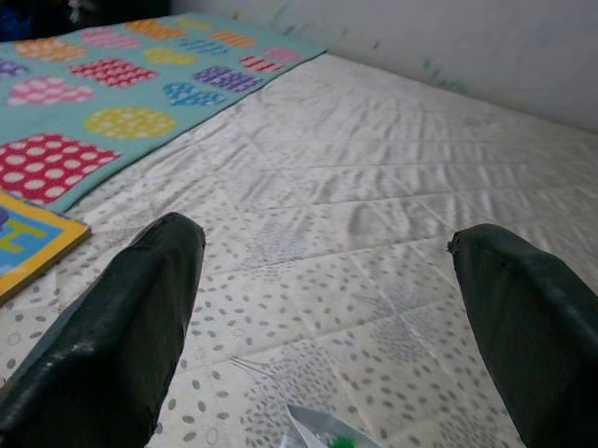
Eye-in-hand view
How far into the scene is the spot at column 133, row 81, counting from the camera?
around 78.0 cm
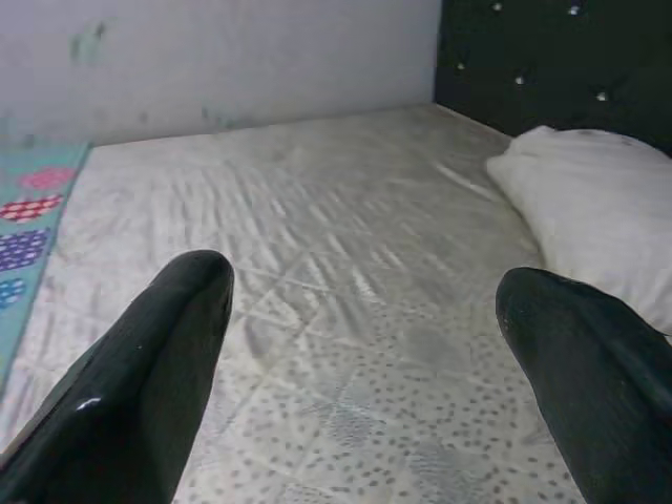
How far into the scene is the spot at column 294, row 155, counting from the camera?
around 121.5 cm
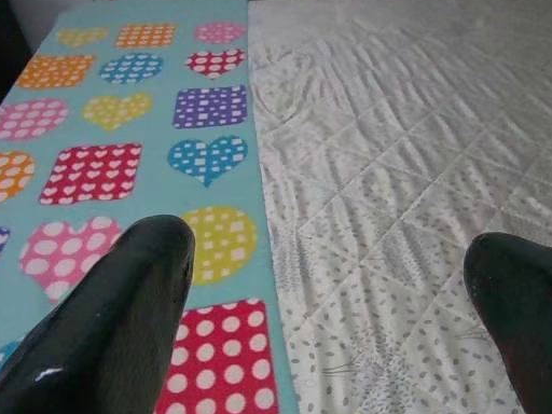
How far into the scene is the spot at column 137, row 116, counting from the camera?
around 81.3 cm
